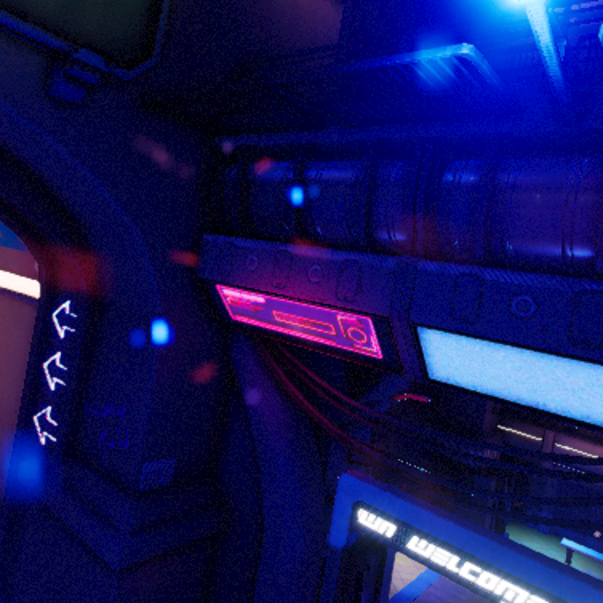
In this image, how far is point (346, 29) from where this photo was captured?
19.6 meters

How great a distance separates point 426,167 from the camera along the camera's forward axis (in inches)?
323

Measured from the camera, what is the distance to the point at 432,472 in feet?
43.2

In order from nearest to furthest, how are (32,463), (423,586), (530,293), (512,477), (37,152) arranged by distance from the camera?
(530,293)
(37,152)
(32,463)
(423,586)
(512,477)

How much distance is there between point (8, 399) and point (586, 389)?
50.5 ft

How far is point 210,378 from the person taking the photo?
12.4 m

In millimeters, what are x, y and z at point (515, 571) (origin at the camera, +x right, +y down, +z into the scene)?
(2230, 2847, 6134)

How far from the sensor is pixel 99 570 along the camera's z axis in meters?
10.9

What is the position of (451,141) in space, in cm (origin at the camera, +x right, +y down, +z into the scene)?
(234, -259, 830)

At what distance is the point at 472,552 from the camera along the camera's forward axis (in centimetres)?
639

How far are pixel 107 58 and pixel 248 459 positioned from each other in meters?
9.24

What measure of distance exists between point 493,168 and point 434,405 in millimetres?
21391

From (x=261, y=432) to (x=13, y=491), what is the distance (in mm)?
7494

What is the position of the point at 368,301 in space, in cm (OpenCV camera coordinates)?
(106, -5, 881)

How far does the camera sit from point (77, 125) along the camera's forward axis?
845 cm

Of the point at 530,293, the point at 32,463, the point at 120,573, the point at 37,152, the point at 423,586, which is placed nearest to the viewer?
the point at 530,293

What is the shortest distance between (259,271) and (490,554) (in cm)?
594

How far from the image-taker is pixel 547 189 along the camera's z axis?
7.49 metres

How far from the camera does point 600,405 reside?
763 centimetres

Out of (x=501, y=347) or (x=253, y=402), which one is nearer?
(x=501, y=347)

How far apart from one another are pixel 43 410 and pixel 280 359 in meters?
6.90

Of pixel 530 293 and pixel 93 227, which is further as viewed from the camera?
pixel 93 227

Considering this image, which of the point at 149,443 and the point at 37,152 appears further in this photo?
the point at 149,443
